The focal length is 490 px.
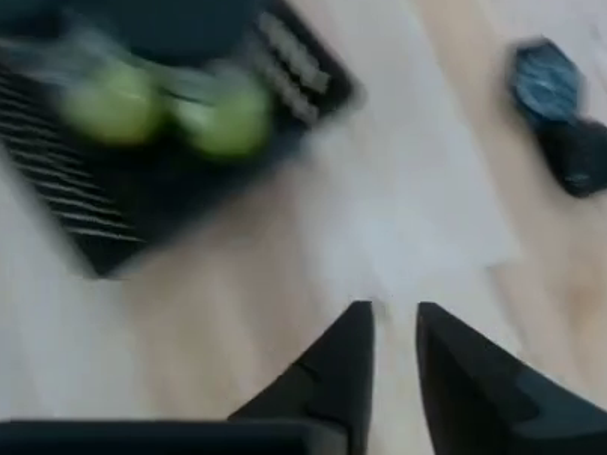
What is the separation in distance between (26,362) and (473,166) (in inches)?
8.35

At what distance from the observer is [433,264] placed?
0.218 m

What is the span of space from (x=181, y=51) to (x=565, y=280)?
18.9 centimetres

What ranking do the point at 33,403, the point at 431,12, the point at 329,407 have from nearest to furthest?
the point at 329,407, the point at 33,403, the point at 431,12

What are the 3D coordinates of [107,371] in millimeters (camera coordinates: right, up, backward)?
(-80, -59, -208)

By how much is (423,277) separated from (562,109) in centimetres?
10.2

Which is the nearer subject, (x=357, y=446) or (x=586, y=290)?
(x=357, y=446)

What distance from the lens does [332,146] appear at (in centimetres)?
22.9

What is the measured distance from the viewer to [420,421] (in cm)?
20.4

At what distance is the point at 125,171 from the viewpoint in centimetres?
21.4

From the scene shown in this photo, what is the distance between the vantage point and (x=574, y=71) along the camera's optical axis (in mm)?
220

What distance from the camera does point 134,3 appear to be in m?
0.129

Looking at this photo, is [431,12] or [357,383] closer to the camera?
[357,383]

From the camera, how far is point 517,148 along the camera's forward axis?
230 mm

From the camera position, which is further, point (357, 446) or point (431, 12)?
point (431, 12)

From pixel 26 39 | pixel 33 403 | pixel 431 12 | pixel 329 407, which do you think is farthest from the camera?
pixel 431 12

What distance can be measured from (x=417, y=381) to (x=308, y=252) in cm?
7.4

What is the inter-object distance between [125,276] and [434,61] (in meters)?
0.176

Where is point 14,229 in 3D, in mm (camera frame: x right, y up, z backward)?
(-123, -1, -221)

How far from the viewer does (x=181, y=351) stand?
210 mm

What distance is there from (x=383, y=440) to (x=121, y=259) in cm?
12.7

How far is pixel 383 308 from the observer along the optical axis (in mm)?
214

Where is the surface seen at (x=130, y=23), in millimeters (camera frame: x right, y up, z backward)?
(-43, 51, -128)
